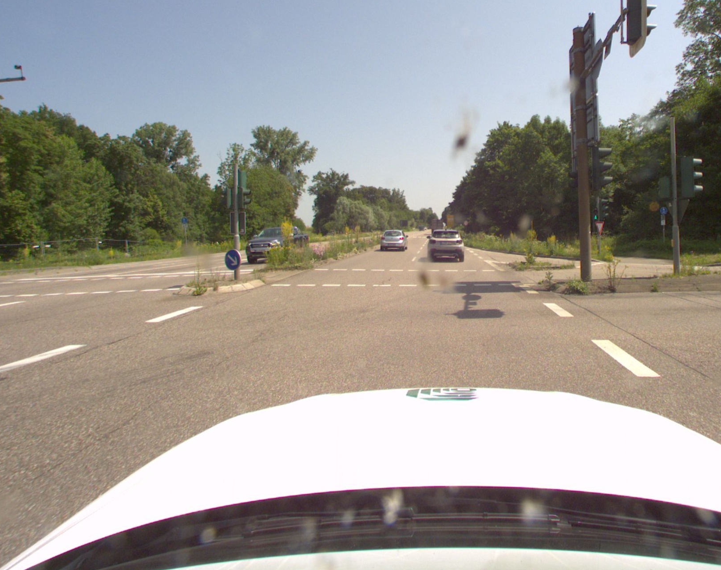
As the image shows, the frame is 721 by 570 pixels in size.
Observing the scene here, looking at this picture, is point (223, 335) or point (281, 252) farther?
point (281, 252)

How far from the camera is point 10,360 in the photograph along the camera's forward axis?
6.36m

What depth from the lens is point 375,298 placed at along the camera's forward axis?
390 inches

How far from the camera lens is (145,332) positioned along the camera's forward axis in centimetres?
762

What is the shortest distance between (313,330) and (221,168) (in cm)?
6892

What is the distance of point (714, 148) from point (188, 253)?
131 feet

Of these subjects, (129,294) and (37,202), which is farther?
(37,202)

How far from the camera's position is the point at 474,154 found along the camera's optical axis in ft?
176

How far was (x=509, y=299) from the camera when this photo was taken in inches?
362

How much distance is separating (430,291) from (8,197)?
5727 centimetres

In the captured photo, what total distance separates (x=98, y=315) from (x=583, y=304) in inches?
379

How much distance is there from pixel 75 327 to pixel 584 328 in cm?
851

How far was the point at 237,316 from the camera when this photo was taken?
841 centimetres

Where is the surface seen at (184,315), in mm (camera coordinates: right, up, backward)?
(-3142, -496, -8841)

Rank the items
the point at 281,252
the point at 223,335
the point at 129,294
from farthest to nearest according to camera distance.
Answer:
the point at 281,252 → the point at 129,294 → the point at 223,335

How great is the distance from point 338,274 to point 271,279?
2304 mm

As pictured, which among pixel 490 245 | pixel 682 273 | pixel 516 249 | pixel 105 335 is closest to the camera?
pixel 105 335

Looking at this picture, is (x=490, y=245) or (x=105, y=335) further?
(x=490, y=245)

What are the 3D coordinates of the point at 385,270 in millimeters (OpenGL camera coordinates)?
(1067, 546, -16430)

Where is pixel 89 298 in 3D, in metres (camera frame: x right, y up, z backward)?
(-6.74, -0.24, -12.61)

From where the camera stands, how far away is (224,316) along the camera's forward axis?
339 inches

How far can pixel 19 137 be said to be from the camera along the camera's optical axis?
53402mm

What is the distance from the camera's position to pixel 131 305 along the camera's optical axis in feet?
35.1
